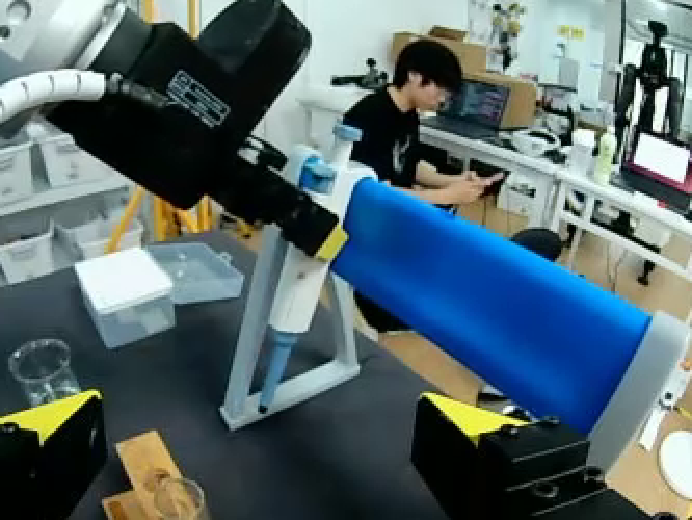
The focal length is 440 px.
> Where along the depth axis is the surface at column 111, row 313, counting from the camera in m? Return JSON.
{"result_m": 0.46}
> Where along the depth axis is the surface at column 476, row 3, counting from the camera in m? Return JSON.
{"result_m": 3.66}
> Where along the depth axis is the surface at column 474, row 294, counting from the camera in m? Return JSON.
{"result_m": 0.22}
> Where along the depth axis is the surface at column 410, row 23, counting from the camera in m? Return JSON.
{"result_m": 3.19}
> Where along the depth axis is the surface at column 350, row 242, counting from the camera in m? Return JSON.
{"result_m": 0.29}
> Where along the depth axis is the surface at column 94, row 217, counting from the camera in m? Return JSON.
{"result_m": 1.87}
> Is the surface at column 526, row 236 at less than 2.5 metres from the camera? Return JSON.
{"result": true}
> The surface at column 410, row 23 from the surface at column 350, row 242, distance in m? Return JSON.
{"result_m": 3.50}
